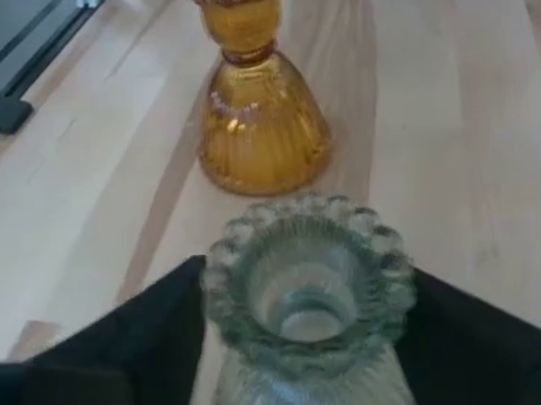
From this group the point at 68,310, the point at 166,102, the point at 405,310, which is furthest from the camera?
the point at 166,102

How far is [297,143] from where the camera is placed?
207 mm

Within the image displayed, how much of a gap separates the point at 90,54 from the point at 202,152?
0.501 ft

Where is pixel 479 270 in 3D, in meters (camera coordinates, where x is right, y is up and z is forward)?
(0.079, -0.026, 0.174)

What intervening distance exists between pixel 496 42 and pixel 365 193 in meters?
0.139

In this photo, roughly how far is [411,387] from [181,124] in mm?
197

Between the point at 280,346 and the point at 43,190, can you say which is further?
the point at 43,190

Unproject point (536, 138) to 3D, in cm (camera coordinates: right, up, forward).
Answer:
(12.4, 3.0, 21.4)

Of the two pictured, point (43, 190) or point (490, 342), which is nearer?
point (490, 342)

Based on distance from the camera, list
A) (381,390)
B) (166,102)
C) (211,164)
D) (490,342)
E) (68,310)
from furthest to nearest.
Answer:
1. (166,102)
2. (211,164)
3. (68,310)
4. (381,390)
5. (490,342)

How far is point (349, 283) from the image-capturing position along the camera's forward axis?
3.56 inches

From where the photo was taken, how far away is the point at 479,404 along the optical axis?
0.068 meters

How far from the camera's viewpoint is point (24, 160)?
0.813 feet

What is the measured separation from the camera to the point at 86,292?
188mm

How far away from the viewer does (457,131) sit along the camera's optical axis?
0.222 meters

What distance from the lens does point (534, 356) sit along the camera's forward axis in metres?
0.062

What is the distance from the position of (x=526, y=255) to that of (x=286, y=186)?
100 millimetres

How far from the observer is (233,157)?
20.6cm

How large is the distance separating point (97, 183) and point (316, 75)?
0.139m

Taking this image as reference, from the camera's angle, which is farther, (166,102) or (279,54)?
(166,102)

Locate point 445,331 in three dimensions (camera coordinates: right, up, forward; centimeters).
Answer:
(2.9, -2.2, 7.7)

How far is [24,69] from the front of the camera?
12.16 inches
